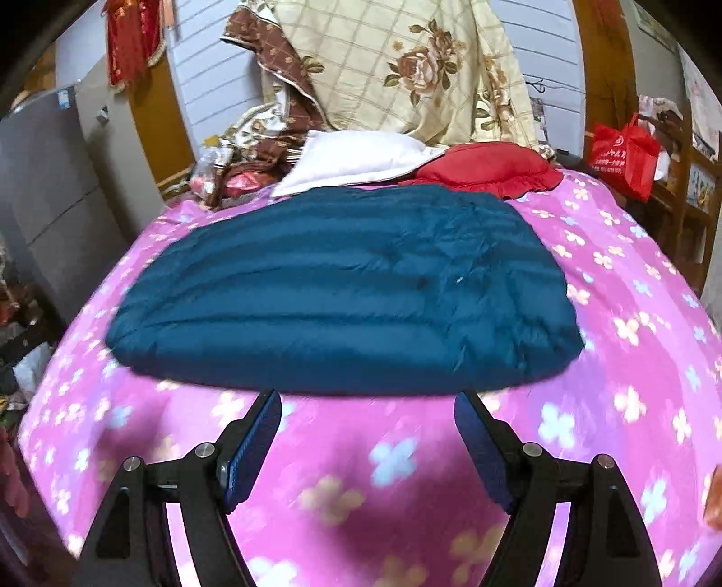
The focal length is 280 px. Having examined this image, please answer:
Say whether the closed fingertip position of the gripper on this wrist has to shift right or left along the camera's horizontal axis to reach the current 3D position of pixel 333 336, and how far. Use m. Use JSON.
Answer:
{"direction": "left", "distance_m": 0.023}

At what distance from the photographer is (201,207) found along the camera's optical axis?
800mm

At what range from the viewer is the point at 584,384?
196 millimetres

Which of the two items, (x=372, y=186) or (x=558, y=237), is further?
(x=372, y=186)

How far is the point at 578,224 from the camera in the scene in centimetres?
39.5

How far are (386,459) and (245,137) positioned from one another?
105.6 cm

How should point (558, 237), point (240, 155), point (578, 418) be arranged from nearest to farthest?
point (578, 418)
point (558, 237)
point (240, 155)

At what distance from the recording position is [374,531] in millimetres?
154

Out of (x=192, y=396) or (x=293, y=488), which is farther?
(x=192, y=396)

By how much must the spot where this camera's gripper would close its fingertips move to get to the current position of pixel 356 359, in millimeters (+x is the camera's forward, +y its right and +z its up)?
(71, -6, 9)

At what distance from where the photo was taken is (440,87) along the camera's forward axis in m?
0.650

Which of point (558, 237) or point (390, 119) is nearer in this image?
point (558, 237)

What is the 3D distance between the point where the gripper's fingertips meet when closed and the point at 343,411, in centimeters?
10.8

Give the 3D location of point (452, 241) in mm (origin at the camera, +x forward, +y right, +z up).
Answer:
(258, 89, 78)

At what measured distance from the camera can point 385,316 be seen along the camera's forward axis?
20.8 centimetres

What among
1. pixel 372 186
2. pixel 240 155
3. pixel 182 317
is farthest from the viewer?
pixel 240 155

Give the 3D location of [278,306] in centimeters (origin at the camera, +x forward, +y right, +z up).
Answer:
(22.2, -7.0, 1.2)

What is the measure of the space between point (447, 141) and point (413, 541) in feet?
3.483

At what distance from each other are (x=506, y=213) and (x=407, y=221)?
125mm

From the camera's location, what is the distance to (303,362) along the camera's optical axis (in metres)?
0.206

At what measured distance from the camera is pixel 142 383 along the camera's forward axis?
281mm

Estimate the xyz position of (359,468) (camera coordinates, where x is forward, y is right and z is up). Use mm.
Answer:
(191, -3, -112)

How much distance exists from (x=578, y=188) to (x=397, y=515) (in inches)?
28.71

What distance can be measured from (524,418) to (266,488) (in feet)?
0.715

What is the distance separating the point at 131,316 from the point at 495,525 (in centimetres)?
42.9

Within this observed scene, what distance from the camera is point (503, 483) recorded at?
63 mm

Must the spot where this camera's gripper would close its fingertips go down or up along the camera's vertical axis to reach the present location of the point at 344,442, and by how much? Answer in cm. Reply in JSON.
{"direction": "down", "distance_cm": 6.1}
